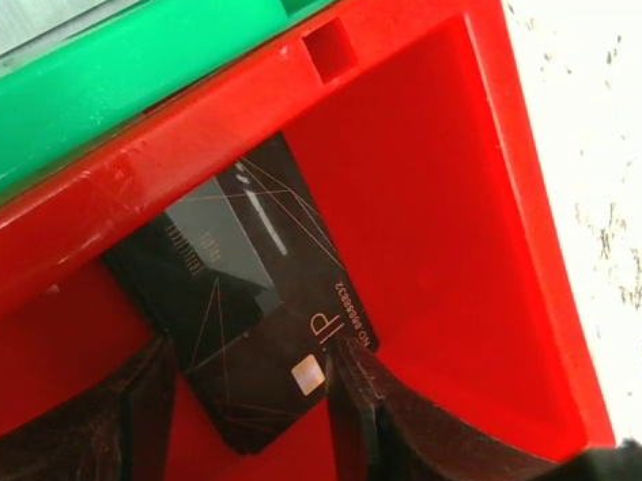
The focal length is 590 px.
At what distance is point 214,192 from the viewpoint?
150 mm

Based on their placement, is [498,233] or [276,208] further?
[276,208]

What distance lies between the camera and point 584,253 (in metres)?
0.26

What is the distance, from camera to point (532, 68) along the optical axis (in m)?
0.23

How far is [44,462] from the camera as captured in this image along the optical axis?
6.8cm

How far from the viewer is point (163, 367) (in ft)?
0.42

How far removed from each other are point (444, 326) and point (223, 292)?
0.06 meters

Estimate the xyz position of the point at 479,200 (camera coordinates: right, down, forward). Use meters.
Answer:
(0.030, -0.007, 0.114)

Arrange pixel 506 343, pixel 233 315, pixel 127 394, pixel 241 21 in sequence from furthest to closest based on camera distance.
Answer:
pixel 233 315, pixel 506 343, pixel 127 394, pixel 241 21

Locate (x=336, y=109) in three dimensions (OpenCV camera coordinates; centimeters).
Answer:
(0.3, -2.8, 13.1)

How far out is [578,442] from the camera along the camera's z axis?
134 millimetres

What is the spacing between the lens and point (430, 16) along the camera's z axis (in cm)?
9.2

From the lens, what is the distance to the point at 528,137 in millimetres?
108

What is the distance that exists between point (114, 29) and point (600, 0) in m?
0.23

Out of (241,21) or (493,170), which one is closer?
(241,21)

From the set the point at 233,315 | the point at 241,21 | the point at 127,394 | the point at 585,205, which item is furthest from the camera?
the point at 585,205

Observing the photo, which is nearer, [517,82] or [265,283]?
[517,82]

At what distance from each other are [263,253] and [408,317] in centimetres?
4.3

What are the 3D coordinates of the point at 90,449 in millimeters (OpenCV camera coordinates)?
(-31, 28, 76)

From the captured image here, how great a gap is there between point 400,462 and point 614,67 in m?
0.24

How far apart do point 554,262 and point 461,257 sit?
0.061 feet

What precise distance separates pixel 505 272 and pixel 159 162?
0.250 feet

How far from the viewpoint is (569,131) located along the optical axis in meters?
0.25
